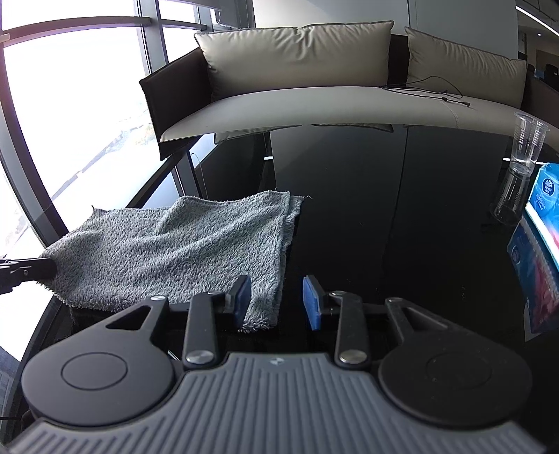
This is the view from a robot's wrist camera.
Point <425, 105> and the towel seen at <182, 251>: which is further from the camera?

point <425, 105>

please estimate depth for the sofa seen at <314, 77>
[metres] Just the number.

1.093

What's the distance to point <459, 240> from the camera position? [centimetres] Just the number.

20.6

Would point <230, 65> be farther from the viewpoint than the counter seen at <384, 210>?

yes

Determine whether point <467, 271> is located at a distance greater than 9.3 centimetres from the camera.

yes

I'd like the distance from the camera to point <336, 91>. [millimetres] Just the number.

943

